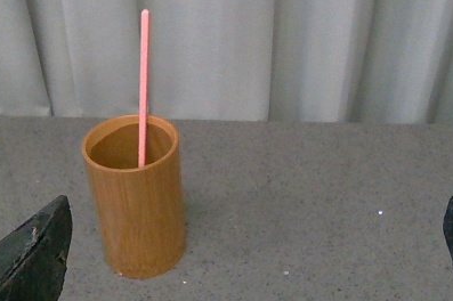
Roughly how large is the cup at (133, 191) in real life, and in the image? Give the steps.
Real size: about 14.9 cm
Edges: (128, 116), (140, 277)
Apparent size = sqrt((140 - 128)^2 + (277 - 116)^2) = 161 px
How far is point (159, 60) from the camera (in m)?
0.632
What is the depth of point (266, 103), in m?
0.654
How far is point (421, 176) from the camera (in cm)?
54.8
